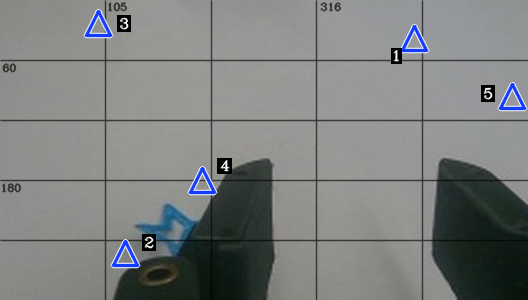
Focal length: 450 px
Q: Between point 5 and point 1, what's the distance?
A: Approximately 7.1 centimetres
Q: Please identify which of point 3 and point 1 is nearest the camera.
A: Point 3
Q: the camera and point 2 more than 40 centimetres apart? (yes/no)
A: No
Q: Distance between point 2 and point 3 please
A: Approximately 12.3 centimetres
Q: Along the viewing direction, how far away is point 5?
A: Approximately 26.7 centimetres
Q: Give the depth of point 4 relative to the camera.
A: Approximately 17.0 centimetres
